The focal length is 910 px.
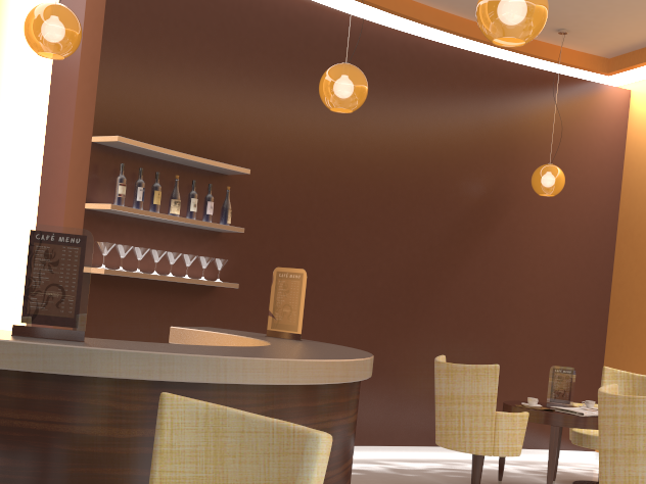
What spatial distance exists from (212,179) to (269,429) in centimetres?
454

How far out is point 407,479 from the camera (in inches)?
279

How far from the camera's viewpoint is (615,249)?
923cm

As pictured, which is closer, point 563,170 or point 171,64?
point 171,64

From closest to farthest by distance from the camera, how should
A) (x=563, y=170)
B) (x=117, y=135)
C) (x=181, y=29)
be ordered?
(x=117, y=135), (x=181, y=29), (x=563, y=170)

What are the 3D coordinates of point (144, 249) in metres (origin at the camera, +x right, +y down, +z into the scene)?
(-1.23, 0.05, 6.24)

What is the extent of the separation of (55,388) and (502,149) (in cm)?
635

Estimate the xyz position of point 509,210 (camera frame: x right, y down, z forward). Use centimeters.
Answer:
(179, -30, 874)

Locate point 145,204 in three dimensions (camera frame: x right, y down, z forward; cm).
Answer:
(-126, -26, 647)

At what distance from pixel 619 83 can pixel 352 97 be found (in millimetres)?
4978

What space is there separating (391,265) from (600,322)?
2.50 meters

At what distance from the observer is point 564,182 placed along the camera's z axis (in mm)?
8193

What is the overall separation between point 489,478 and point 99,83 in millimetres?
4419

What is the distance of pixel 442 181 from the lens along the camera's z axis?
8395 millimetres

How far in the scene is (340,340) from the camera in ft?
25.6

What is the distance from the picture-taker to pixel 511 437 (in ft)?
21.3

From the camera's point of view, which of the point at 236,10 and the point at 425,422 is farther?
the point at 425,422

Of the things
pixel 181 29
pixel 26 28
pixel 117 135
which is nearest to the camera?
pixel 26 28

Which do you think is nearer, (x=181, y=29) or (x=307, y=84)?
(x=181, y=29)

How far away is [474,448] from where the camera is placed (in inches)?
255

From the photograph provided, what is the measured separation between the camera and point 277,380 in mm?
3451

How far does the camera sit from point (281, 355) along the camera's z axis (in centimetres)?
366

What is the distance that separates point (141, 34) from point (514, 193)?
13.2 ft
